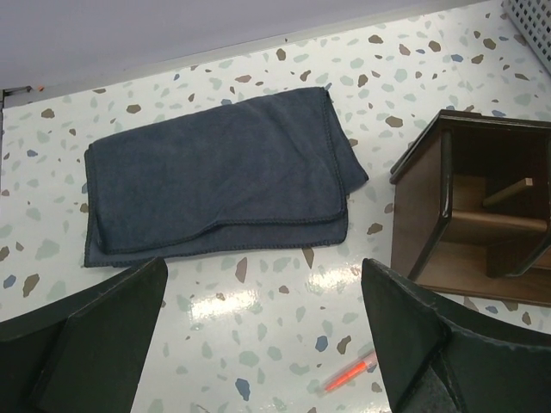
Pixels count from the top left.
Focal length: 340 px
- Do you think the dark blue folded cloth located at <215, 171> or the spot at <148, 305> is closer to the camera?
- the spot at <148, 305>
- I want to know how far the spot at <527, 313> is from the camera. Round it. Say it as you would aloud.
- thirty-four centimetres
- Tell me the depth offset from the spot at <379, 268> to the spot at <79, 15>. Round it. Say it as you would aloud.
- twenty-seven centimetres
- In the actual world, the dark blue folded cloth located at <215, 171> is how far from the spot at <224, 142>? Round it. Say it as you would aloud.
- four centimetres
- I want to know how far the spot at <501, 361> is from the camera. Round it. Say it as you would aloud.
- six centimetres
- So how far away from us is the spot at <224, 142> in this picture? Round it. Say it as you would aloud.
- forty centimetres
